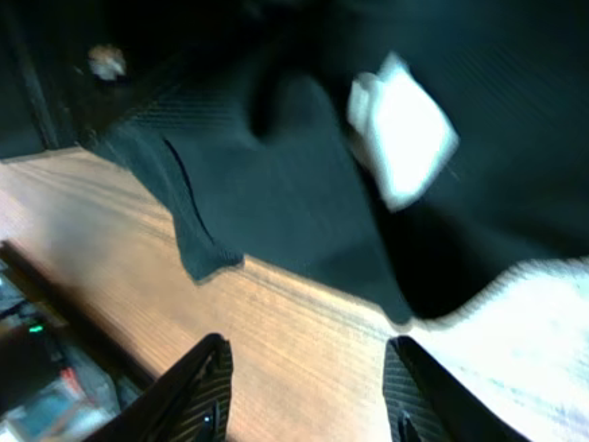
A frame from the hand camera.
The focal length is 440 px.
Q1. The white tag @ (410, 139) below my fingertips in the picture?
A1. No.

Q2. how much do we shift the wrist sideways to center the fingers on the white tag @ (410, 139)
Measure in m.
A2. 0.03 metres to the right, roughly.

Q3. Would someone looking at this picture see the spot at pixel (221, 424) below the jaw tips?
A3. Yes.

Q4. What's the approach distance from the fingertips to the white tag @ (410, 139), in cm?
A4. Around 6 centimetres forward.

